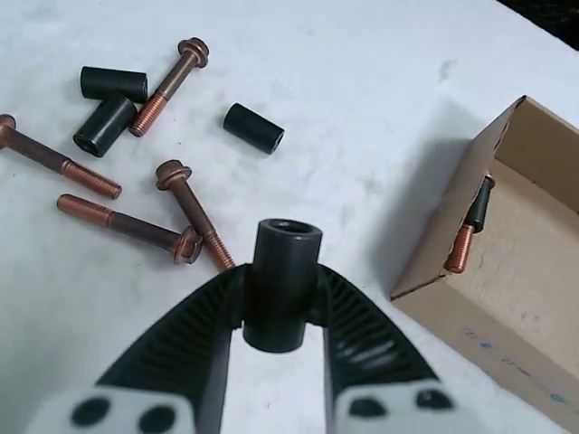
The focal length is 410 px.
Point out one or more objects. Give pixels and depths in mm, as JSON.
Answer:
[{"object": "cardboard box", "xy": [534, 299], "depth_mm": 248}, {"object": "upright black sleeve", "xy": [283, 257], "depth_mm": 109}]

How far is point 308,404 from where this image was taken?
197 millimetres

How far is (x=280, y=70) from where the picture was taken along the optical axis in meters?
0.28

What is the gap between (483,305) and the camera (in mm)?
186

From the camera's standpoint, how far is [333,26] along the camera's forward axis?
0.31m

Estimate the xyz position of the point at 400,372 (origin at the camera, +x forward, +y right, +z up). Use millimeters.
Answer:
(85, 21, -32)

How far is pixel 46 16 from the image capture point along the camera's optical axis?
25.7cm

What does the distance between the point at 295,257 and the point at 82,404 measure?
5.7cm

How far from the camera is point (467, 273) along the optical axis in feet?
0.81

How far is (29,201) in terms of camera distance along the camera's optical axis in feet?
0.68

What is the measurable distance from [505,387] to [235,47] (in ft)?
0.88

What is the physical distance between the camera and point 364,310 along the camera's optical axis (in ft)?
0.35

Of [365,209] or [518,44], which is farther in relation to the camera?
[518,44]

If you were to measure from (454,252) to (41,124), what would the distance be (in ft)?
0.80

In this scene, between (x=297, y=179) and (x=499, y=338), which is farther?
(x=297, y=179)

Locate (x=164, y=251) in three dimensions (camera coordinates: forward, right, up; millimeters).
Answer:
(211, -69, -18)

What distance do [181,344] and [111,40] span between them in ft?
0.78

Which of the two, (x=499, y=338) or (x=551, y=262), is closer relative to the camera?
(x=499, y=338)
